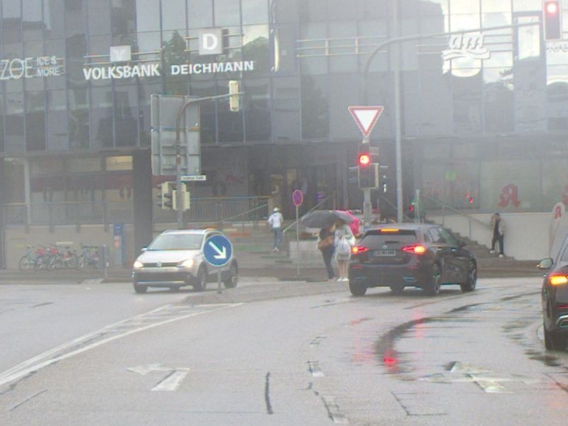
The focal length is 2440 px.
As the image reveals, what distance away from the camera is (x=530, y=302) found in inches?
1070

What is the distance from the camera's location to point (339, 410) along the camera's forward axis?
20.4 m

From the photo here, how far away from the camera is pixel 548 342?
27131 mm

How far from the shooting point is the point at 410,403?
22.0 metres

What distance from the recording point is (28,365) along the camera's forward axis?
27.0m

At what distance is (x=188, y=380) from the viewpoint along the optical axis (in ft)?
79.4

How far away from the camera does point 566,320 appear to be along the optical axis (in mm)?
29130
